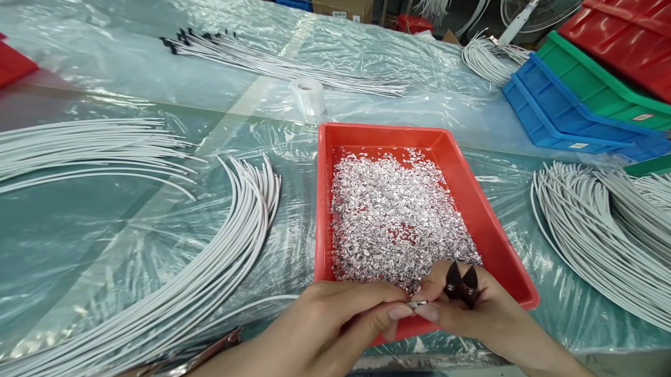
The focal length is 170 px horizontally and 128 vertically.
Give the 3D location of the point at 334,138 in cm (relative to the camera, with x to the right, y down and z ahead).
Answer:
(0.0, -12.4, 32.6)

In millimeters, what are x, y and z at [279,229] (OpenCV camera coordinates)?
(-74, 78, 265)

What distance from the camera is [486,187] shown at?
0.283m

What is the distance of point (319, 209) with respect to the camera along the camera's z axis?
215 millimetres

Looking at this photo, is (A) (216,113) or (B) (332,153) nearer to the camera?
(B) (332,153)

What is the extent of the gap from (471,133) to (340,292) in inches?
20.24

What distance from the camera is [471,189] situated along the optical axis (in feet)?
0.754

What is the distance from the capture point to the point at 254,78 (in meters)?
0.469

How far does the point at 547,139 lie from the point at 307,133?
0.579 m

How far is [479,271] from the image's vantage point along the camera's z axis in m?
0.115

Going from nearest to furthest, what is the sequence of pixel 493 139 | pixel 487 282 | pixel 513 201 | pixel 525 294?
1. pixel 487 282
2. pixel 525 294
3. pixel 513 201
4. pixel 493 139

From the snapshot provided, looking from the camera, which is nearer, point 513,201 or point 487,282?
point 487,282

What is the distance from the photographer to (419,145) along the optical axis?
336 millimetres

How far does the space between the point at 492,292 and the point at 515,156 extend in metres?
0.432

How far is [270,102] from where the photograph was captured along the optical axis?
0.421 meters

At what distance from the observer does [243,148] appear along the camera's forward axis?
0.352 meters

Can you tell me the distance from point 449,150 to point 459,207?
145 millimetres

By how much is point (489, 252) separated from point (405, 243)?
0.414ft

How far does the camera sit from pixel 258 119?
39.1cm

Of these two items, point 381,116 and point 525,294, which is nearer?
point 525,294

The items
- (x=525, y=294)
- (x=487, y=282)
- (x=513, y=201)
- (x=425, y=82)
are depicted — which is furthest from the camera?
(x=425, y=82)

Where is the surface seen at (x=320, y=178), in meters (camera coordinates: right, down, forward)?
(-0.018, -0.018, 0.239)

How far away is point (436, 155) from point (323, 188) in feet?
0.853
